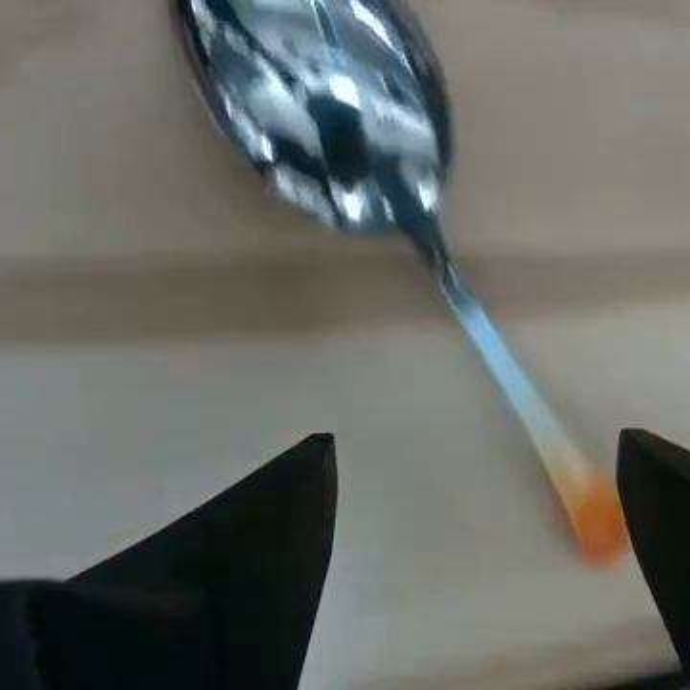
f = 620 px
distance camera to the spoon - 0.111 m
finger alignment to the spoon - 0.028 m left, 0.064 m up
